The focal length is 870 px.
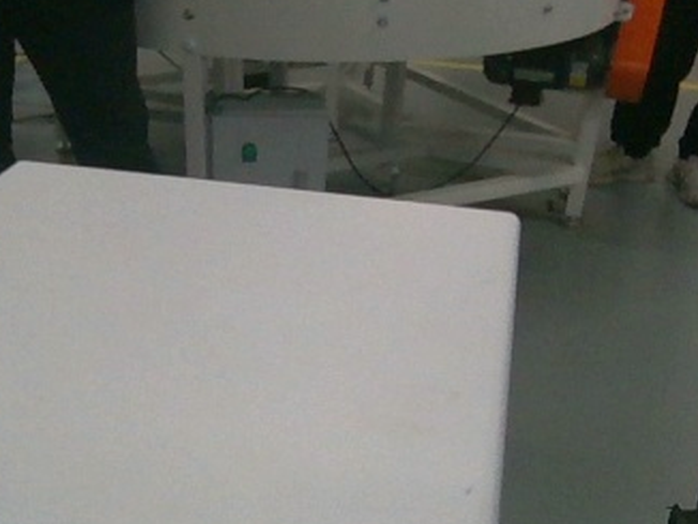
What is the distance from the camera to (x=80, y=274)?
0.655m

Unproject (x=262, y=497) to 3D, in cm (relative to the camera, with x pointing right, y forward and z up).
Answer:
(-4.6, 44.8, -12.4)

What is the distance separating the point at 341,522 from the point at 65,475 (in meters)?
0.153

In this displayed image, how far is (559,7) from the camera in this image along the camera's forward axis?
1861mm

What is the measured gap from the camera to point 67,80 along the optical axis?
4.874 ft

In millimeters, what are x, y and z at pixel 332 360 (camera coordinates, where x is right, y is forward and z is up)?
(-11, 568, -65)

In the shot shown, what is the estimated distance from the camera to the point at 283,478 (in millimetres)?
464

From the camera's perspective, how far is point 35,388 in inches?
20.65

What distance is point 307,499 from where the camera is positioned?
0.448m

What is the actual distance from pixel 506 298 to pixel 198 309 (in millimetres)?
225

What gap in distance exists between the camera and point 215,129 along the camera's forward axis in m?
1.803

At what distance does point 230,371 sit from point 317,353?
0.061 metres

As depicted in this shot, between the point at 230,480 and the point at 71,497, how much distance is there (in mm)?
84

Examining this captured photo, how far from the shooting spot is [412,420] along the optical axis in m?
0.517

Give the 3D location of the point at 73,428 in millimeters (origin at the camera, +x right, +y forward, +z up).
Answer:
(-161, 491, -98)

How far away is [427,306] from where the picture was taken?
0.636m
